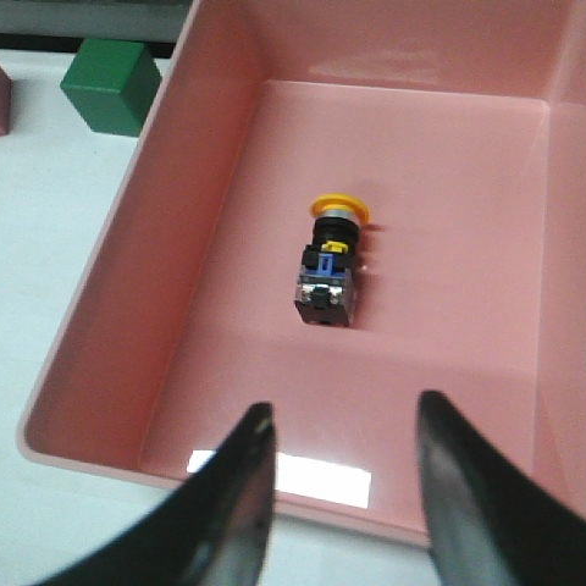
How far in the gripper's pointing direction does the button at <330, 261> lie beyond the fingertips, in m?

The button at <330, 261> is 0.231 m ahead.

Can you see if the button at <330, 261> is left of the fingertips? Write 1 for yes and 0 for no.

1

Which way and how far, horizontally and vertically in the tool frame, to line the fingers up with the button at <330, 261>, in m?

The in-plane displacement from the gripper axis to the button at <330, 261> amounts to 0.011 m to the left and 0.042 m down.

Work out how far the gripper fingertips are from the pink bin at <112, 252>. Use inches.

Around 8.8 in to the pink bin at <112, 252>.

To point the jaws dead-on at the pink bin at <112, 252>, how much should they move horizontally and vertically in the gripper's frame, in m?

You'd move 0.118 m to the left and 0.022 m down.

